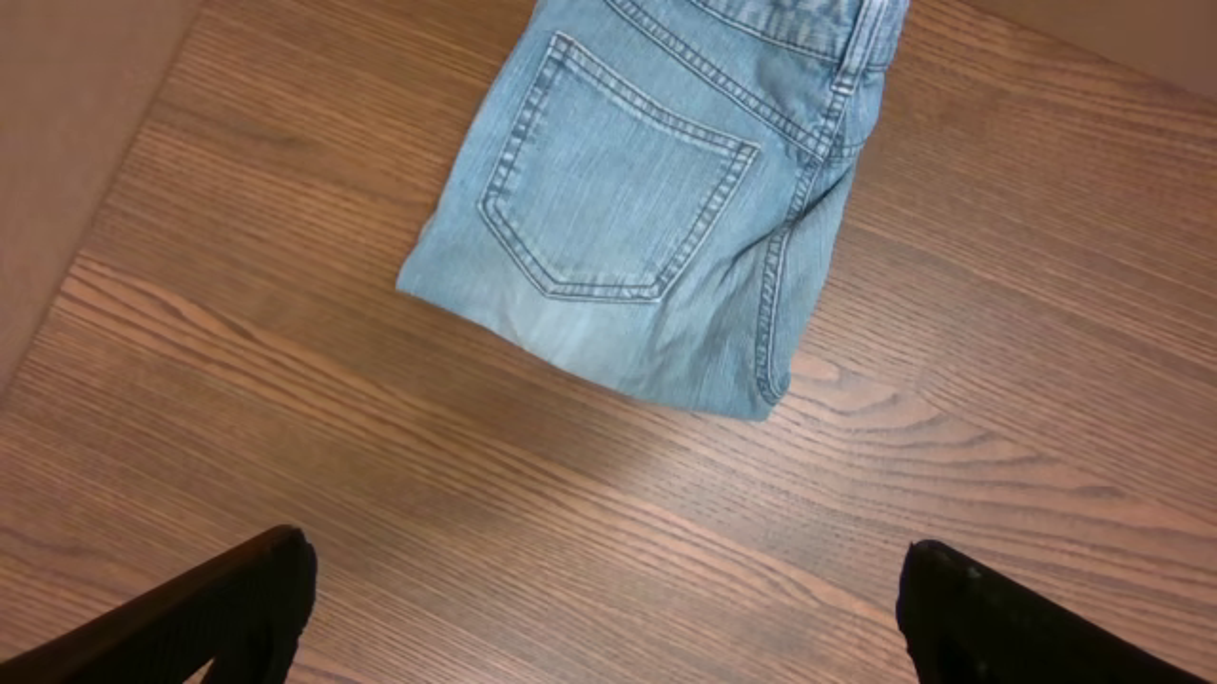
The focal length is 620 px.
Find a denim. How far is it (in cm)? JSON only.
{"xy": [628, 238], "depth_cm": 34.3}
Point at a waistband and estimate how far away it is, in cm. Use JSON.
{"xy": [812, 27], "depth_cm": 33.0}
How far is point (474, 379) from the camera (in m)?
0.38
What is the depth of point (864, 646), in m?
0.37
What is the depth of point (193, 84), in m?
0.40
